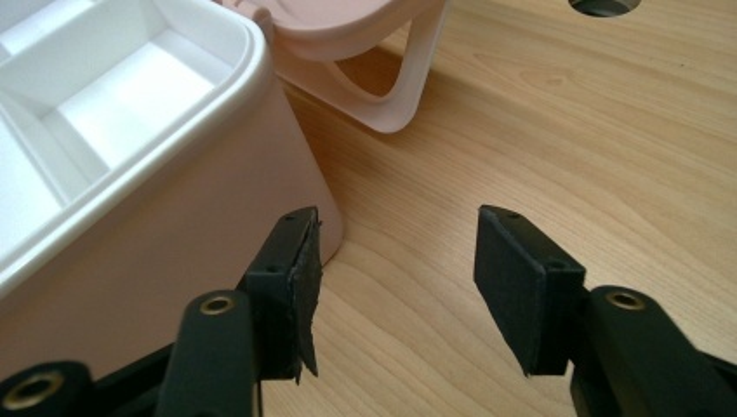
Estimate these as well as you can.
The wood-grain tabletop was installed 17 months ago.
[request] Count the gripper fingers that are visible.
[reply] There are two gripper fingers.
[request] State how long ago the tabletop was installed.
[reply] 17 months ago
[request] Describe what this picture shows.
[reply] A black two-fingered gripper is open above a wood-grain surface, beside a pink container with a white compartmented top and another pink plastic item.
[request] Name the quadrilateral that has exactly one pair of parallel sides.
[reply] A trapezoid (trapezium)
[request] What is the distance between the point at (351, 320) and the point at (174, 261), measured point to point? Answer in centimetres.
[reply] 10.2 centimetres.
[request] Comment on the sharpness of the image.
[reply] Slightly soft and grainy
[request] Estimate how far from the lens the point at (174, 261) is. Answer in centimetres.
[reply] 13.4 centimetres.
